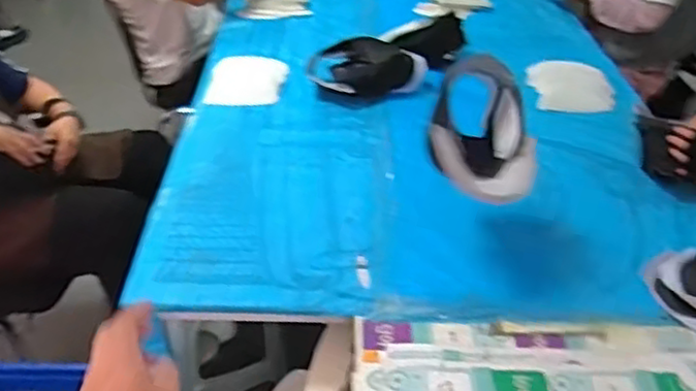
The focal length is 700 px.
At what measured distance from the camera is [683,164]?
149.7cm

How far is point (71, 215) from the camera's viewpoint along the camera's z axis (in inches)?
67.65

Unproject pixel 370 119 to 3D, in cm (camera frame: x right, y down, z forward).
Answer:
(5.8, -19.9, 182.5)

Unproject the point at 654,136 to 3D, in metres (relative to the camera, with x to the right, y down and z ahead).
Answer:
(0.689, -0.132, 1.585)

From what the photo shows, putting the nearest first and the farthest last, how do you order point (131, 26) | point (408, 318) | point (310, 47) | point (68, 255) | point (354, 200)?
point (408, 318), point (354, 200), point (68, 255), point (310, 47), point (131, 26)

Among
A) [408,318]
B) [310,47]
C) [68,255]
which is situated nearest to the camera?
[408,318]

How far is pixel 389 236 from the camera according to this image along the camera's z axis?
141.6 cm

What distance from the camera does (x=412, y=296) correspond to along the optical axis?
1.294m

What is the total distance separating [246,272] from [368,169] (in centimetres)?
41.3

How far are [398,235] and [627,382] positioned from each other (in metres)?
0.506

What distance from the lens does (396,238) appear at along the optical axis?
1.414m

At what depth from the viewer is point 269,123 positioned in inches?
70.84

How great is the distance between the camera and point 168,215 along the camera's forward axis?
1441 millimetres

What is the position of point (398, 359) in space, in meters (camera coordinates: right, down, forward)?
(0.081, 0.266, 1.137)

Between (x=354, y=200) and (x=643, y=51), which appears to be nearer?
(x=354, y=200)

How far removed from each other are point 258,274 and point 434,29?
3.395 feet

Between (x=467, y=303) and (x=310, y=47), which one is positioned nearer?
(x=467, y=303)

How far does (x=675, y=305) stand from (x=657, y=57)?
1445 millimetres

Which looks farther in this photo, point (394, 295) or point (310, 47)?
point (310, 47)

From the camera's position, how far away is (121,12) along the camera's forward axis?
7.861 feet

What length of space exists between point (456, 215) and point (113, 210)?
2.905 ft

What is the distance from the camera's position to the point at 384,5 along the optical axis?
2.389 metres

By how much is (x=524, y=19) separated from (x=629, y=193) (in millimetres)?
1211
